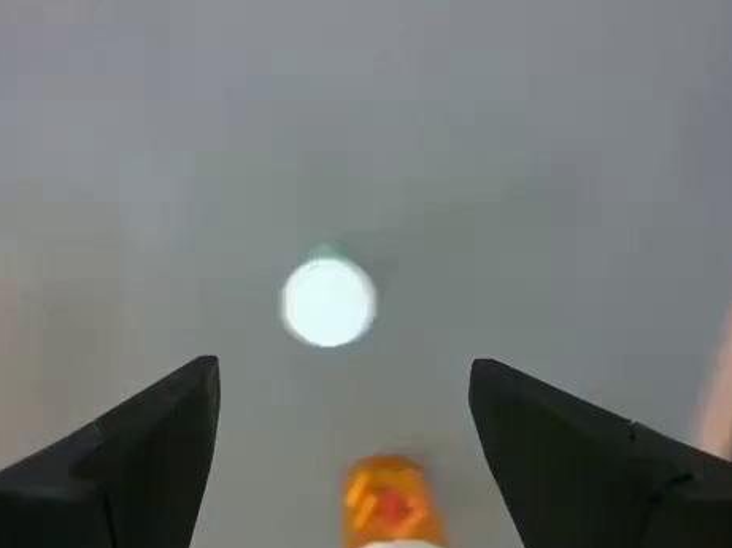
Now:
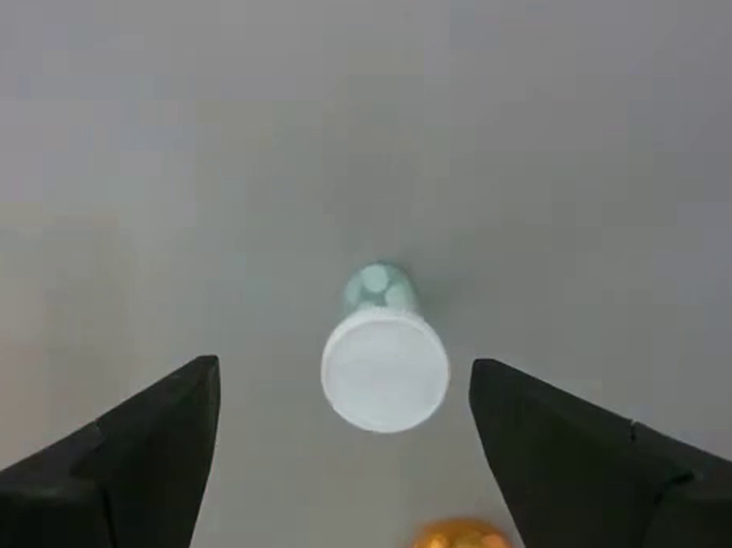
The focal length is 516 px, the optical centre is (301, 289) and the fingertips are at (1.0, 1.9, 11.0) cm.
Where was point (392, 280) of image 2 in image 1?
[342, 255]
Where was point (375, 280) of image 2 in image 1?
[326, 255]
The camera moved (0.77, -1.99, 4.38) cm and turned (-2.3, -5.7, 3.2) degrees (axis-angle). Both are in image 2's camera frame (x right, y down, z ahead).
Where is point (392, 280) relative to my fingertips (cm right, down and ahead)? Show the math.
In image 1: (342, 255)
Lens distortion: small
Corrected for the turn = (342, 255) rotated by (2.3, 5.7, -3.2) degrees = (392, 230)
Parallax in y = 230 - 280 = -50 px
Pixels from centre = 230 - 289 = -59 px
Depth = (focal length * move down - pixels from centre * move ahead) / parallax = (516 * (-1.99) - (-59) * 4.38) / (-50) = (-1026.84 - (-258.42)) / (-50) = -768.42 / (-50) = 15.4 cm
Right of the camera = (x - centre x) * depth / focal length = (392 - 301) * 15.4 / 516 = 2.7 cm
Down from the camera = (y - centre y) * depth / focal length = (280 - 289) * 15.4 / 516 = -0.3 cm
From the fingertips = (right, down, depth) - fingertips = (2.7, -0.3, 15.4) - (1.0, 1.9, 11.0) = (1.7, -2.2, 4.4) cm
Between the fingers? no
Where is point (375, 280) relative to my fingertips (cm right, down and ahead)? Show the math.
In image 1: (326, 255)
Lens distortion: small
Corrected for the turn = (326, 255) rotated by (2.3, 5.7, -3.2) degrees = (375, 231)
Parallax in y = 231 - 280 = -49 px
Pixels from centre = 231 - 289 = -58 px
Depth = (focal length * move down - pixels from centre * move ahead) / parallax = (516 * (-1.99) - (-58) * 4.38) / (-49) = (-1026.84 - (-254.04)) / (-49) = -772.8 / (-49) = 15.8 cm
Right of the camera = (x - centre x) * depth / focal length = (375 - 301) * 15.8 / 516 = 2.3 cm
Down from the camera = (y - centre y) * depth / focal length = (280 - 289) * 15.8 / 516 = -0.3 cm
From the fingertips = (right, down, depth) - fingertips = (2.3, -0.3, 15.8) - (1.0, 1.9, 11.0) = (1.3, -2.2, 4.8) cm
Between the fingers? no
